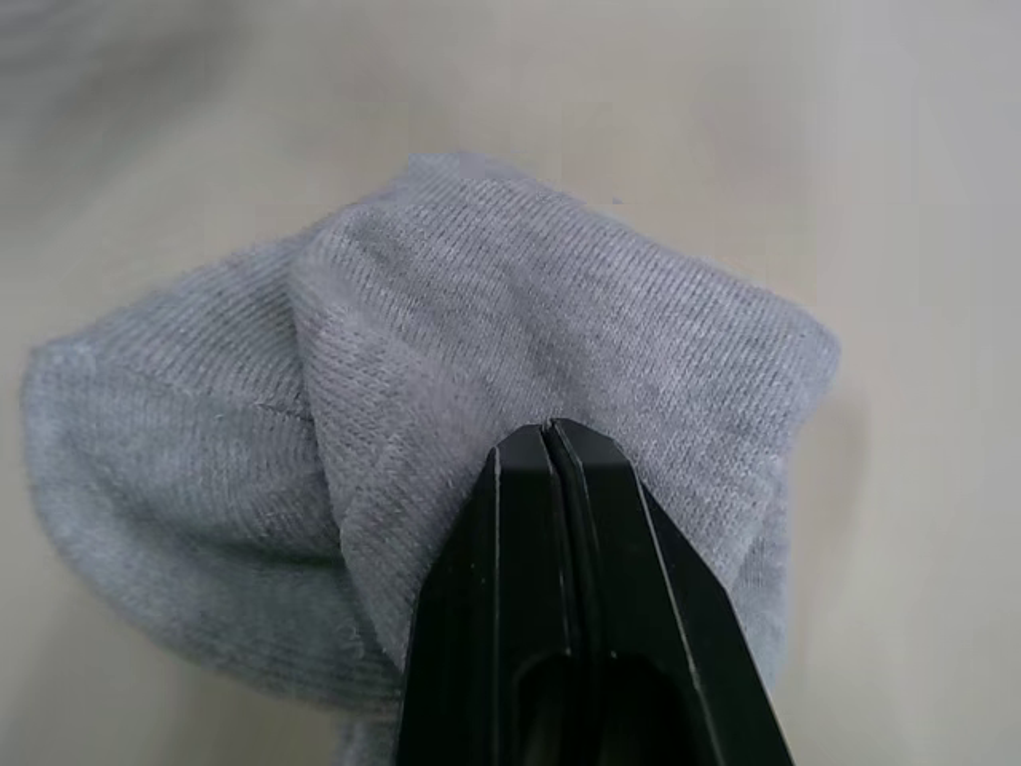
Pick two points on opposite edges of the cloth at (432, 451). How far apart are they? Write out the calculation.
Real span ≈ 12.0 cm
Edges: (49, 531), (833, 368)
Span in the image = √((833 − 49)² + (531 − 368)²) = 801 px
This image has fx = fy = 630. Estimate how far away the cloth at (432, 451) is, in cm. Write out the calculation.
Distance = focal length × real span ÷ span in the image = 630 × 12.0 ÷ 801 = 9.4 cm
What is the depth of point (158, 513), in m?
0.084
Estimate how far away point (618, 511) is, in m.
0.068
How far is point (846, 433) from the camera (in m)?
0.103
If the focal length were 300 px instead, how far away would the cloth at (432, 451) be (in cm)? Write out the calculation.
Distance = focal length × real span ÷ span in the image = 300 × 12.0 ÷ 801 = 4.5 cm
